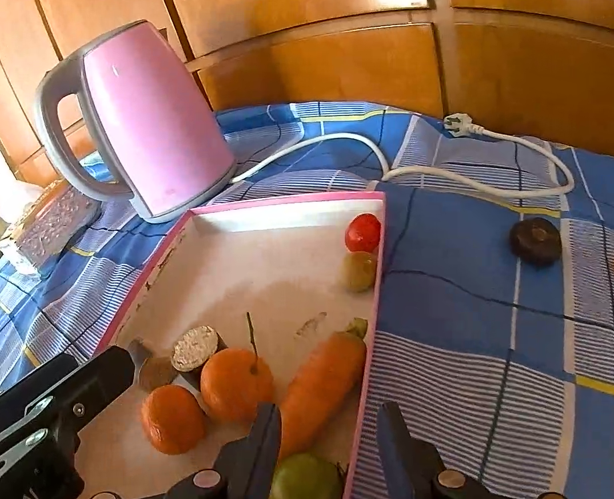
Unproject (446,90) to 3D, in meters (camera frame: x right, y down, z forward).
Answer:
(0.165, -0.206, 0.383)

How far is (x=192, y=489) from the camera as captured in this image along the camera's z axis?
63 millimetres

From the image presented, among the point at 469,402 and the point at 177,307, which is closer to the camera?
the point at 469,402

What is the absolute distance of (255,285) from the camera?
10.23 inches

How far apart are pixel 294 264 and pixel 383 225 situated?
0.075m

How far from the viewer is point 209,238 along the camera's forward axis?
326 mm

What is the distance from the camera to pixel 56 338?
0.990ft

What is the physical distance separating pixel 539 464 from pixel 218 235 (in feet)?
1.003

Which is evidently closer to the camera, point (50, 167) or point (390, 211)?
point (390, 211)

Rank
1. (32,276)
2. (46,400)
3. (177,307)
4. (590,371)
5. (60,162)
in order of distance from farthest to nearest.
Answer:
(32,276) → (60,162) → (177,307) → (590,371) → (46,400)

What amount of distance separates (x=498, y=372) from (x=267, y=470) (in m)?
0.144

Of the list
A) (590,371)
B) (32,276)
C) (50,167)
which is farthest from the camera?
(50,167)

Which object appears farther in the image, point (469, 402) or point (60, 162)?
point (60, 162)

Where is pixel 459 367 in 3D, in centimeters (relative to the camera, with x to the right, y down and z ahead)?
(8.4, 6.3, 17.3)

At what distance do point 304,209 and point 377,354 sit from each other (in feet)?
0.466

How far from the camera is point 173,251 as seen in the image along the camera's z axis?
0.983ft

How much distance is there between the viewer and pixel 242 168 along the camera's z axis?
0.436 metres

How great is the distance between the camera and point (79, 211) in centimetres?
50.3

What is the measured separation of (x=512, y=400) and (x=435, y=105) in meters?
0.368

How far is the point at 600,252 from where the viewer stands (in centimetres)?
20.5

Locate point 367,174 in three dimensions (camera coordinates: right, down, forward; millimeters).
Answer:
(57, -74, 336)

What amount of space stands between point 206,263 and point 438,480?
10.45 inches

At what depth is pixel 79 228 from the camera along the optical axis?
502 millimetres
